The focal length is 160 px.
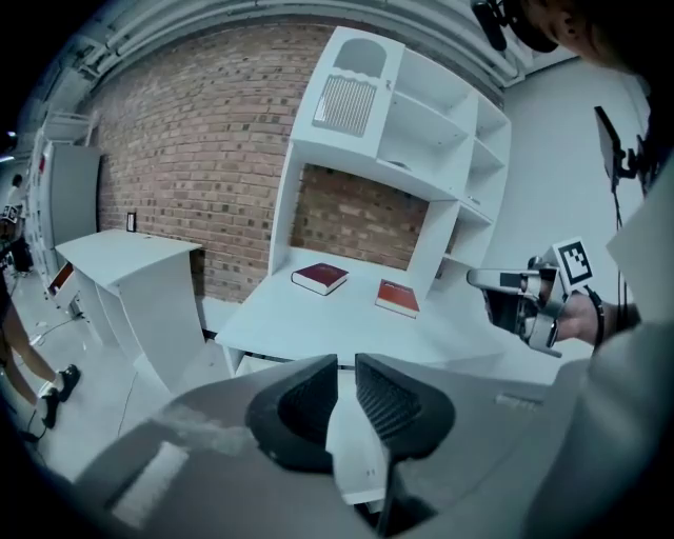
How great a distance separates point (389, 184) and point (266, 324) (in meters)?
0.79

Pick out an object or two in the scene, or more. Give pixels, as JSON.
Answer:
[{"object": "rough brick wall", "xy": [190, 158]}]

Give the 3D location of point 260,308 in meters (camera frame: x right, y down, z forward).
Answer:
(-0.220, 0.098, 0.406)

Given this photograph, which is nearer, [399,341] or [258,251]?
[399,341]

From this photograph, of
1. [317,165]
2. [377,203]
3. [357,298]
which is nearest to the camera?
[357,298]

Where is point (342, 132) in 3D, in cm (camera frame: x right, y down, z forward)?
(0.7, -47.7, 43.2)

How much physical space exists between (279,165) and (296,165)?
0.751ft

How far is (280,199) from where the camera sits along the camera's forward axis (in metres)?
0.50

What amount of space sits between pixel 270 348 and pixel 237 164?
923 mm

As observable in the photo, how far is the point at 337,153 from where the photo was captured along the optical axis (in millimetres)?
486

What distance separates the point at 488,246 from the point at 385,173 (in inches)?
25.72

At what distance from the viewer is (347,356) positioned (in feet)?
1.09

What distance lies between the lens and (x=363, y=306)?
553mm

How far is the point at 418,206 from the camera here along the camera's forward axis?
0.83m

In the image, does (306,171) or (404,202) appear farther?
(404,202)

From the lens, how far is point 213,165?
0.65 metres

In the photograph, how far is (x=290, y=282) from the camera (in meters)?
0.59

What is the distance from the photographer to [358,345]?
1.215 feet
